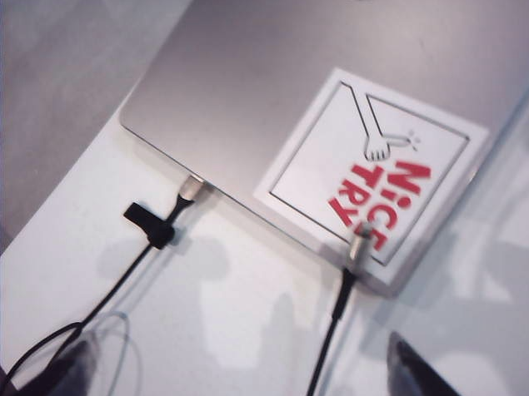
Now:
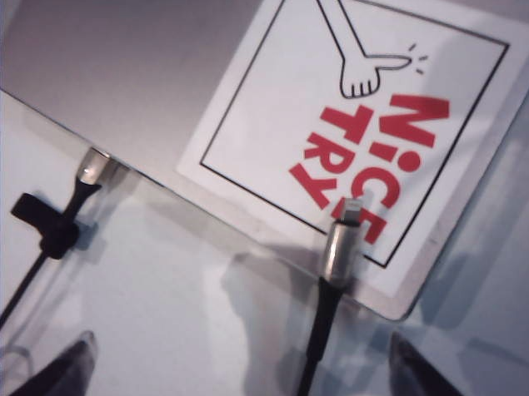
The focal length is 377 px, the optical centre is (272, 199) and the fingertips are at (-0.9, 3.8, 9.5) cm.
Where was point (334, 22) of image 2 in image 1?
[364, 113]
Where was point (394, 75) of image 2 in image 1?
[399, 149]
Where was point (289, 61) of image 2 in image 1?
[333, 133]
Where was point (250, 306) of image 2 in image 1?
[292, 286]
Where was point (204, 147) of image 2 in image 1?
[273, 182]
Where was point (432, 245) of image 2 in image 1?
[415, 255]
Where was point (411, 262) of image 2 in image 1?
[401, 264]
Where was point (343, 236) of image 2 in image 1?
[360, 245]
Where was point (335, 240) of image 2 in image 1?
[355, 247]
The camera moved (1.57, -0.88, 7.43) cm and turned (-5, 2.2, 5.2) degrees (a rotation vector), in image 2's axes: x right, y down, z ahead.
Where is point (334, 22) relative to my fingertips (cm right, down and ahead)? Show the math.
Same point in image 1: (364, 113)
Lens distortion: small
Corrected for the turn = (364, 113) rotated by (5, -2.2, -5.2) degrees = (341, 71)
Parallax in y = 71 - 22 = 49 px
Pixels from centre = 71 - 199 = -128 px
Depth = (focal length * move down - pixels from centre * move ahead) / parallax = (377 * (-0.88) - (-128) * 7.43) / 49 = (-331.76 - (-951.04)) / 49 = 619.28 / 49 = 12.6 cm
Right of the camera = (x - centre x) * depth / focal length = (334 - 272) * 12.6 / 377 = 2.1 cm
Down from the camera = (y - centre y) * depth / focal length = (22 - 199) * 12.6 / 377 = -5.9 cm
From the fingertips = (right, down, depth) - fingertips = (2.1, -5.9, 12.6) - (-0.9, 3.8, 9.5) = (3.0, -9.7, 3.1) cm
Is that point where the fingertips would close? no
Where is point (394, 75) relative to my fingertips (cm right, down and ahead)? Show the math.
Same point in image 1: (399, 149)
Lens distortion: small
Corrected for the turn = (399, 149) rotated by (5, -2.2, -5.2) degrees = (379, 105)
Parallax in y = 105 - 75 = 30 px
Pixels from centre = 105 - 199 = -94 px
Depth = (focal length * move down - pixels from centre * move ahead) / parallax = (377 * (-0.88) - (-94) * 7.43) / 30 = (-331.76 - (-698.42)) / 30 = 366.66 / 30 = 12.2 cm
Right of the camera = (x - centre x) * depth / focal length = (394 - 272) * 12.2 / 377 = 3.9 cm
Down from the camera = (y - centre y) * depth / focal length = (75 - 199) * 12.2 / 377 = -4.0 cm
From the fingertips = (right, down, depth) - fingertips = (3.9, -4.0, 12.2) - (-0.9, 3.8, 9.5) = (4.8, -7.8, 2.7) cm
Is that point where the fingertips would close? no
